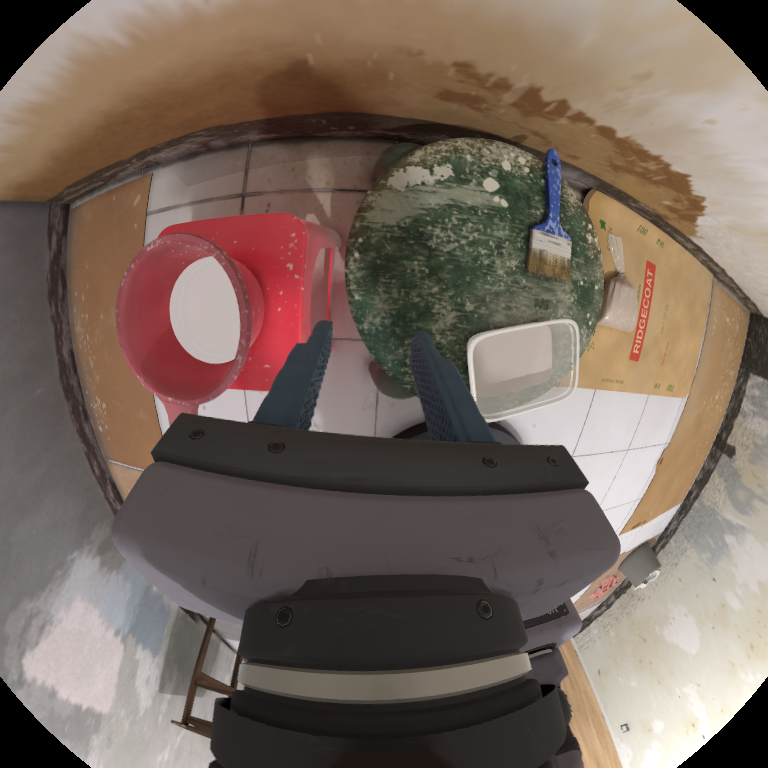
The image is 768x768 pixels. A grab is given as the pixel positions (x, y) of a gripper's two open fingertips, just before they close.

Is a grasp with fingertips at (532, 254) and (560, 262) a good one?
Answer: No

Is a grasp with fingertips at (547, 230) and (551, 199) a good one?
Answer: No

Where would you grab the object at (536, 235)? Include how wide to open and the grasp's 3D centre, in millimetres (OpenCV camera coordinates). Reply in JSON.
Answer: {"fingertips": [[535, 210], [563, 219]], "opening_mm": 51, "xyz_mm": [237, -242, 319]}

